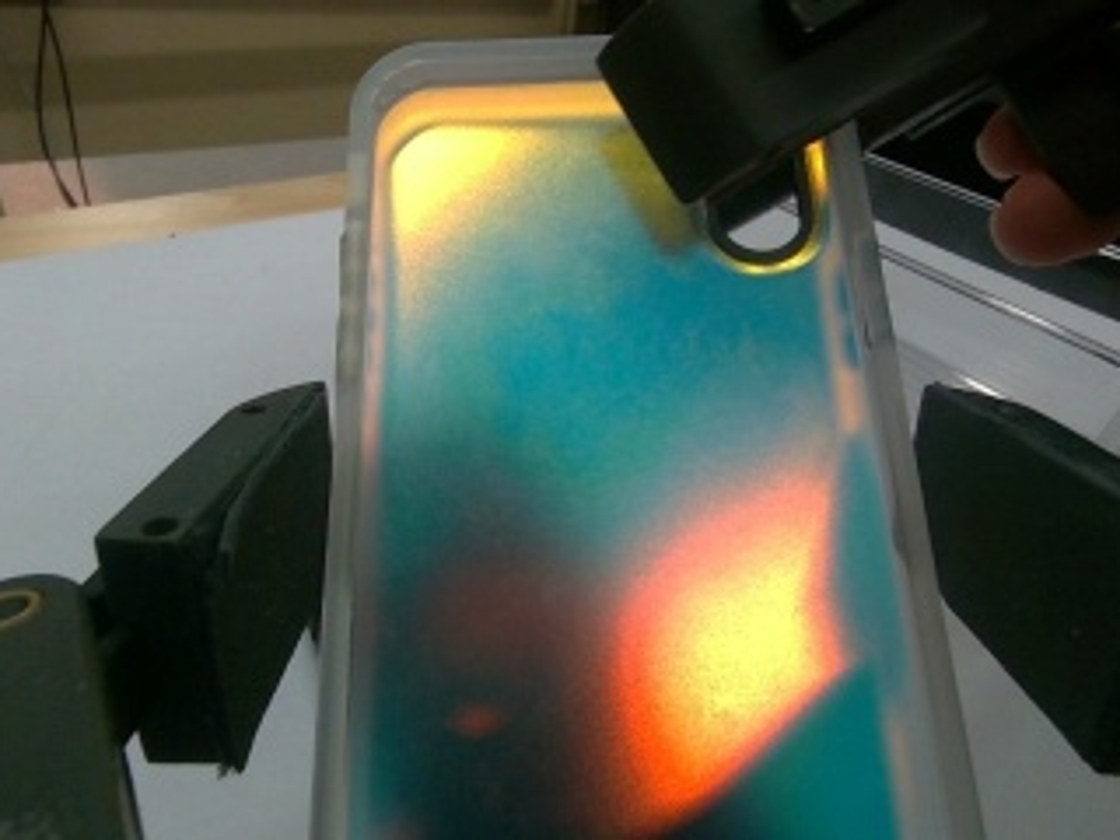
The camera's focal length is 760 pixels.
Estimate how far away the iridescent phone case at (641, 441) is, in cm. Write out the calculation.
True size ≈ 6.6 cm
Endpoints: (337, 441), (904, 441)
Apparent size = 904 - 337 = 567 px
Depth = focal length × true size / apparent size = 760 × 6.6 / 567 = 8.8 cm
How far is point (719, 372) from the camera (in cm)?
9.1
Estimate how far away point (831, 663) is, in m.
0.082
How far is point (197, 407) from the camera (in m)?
0.262
